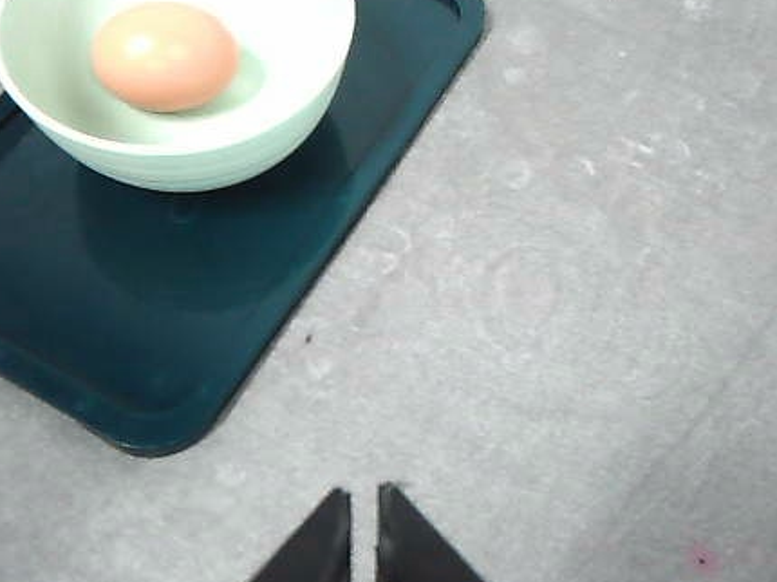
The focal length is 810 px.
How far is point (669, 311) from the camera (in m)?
0.322
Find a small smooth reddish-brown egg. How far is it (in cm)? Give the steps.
Position in the image: (163, 56)
Opposite edges: (93, 56), (237, 56)
Size in pixels = 237 - 93 = 144 px
True size ≈ 5.6 cm
Distance from the camera = focal length × true size / size in pixels = 810 × 5.6 / 144 = 31.5 cm
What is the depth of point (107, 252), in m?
0.326
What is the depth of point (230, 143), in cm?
28.1
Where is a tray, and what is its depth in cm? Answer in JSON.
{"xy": [127, 302], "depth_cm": 31.5}
